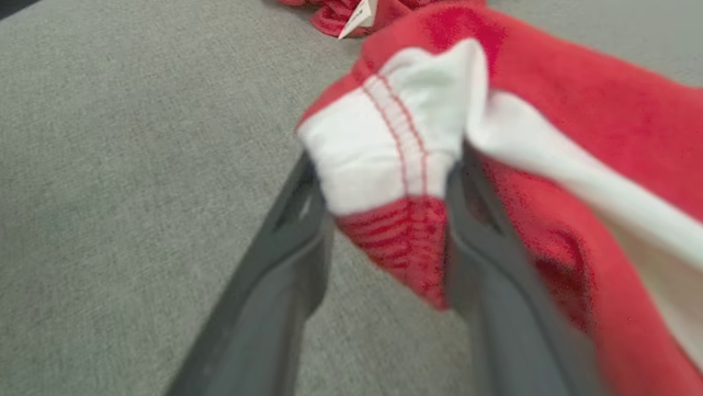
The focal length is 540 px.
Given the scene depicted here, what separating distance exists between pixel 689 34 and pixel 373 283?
23.58 inches

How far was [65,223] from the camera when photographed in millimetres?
231

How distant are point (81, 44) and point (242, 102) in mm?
121

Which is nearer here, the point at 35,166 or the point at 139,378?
the point at 139,378

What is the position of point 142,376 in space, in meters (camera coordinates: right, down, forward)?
(-0.068, 0.057, 0.187)

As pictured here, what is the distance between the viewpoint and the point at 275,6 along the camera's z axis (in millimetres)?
342

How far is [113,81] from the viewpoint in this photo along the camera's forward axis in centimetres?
29.1

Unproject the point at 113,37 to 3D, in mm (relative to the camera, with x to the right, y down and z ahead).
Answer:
(-142, -96, 321)

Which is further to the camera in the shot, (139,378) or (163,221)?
(163,221)

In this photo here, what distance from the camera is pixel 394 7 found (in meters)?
0.29

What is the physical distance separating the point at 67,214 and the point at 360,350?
138 millimetres

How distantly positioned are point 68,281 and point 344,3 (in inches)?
7.86

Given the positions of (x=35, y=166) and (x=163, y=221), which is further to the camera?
(x=35, y=166)

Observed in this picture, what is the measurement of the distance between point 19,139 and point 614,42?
1.119 feet

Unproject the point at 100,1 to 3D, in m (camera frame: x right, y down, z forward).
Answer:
(-0.168, -0.131, 0.355)

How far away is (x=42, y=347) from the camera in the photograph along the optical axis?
19.8cm

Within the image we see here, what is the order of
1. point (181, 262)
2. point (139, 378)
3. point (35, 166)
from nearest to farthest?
1. point (139, 378)
2. point (181, 262)
3. point (35, 166)

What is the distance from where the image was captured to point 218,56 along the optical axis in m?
0.30

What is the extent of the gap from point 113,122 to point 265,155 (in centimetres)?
8.3

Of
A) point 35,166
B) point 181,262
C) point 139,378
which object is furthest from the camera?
point 35,166

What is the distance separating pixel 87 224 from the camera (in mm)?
230

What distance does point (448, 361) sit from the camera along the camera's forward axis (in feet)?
0.60

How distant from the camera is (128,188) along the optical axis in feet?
0.79
